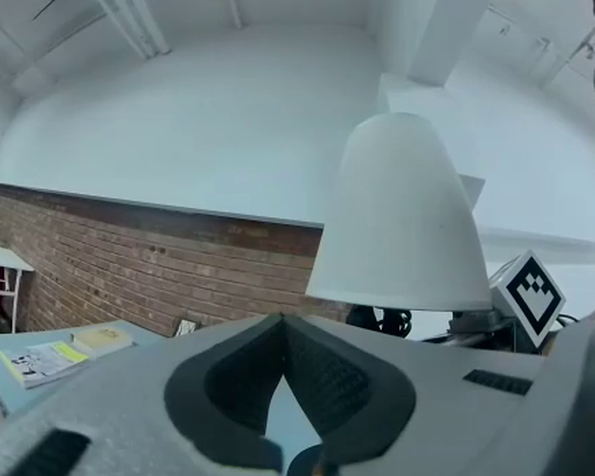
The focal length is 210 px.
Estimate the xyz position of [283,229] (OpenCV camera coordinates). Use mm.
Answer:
(-67, -43, 1017)

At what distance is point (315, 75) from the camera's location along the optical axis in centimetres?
105.1

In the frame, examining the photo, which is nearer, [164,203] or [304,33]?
[164,203]

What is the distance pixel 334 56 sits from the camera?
108.9cm

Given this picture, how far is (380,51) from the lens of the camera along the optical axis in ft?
3.436

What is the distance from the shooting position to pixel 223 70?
1.079 metres

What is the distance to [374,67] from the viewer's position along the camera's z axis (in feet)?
3.507

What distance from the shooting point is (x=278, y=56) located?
1.091 metres

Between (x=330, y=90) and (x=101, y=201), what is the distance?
65.47 inches

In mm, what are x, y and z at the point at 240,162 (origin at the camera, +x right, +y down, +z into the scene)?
(-281, -372, 944)

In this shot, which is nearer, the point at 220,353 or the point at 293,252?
the point at 220,353

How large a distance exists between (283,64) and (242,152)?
0.735 meters

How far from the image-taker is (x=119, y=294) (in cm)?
94.8

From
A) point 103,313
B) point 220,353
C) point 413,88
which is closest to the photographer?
point 220,353

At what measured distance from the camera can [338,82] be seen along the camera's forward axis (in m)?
1.038

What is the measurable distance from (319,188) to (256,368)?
0.883 meters

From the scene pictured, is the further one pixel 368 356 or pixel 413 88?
pixel 413 88

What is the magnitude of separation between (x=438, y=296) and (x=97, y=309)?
158.2 centimetres

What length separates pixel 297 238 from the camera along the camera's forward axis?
1.008 meters

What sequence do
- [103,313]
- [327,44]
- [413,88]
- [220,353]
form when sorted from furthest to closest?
[327,44] > [103,313] > [413,88] > [220,353]

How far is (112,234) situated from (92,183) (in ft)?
1.227

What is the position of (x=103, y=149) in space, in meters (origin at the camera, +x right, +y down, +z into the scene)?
(-1.333, -0.576, 0.989)

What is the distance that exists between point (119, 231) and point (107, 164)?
45.7 cm
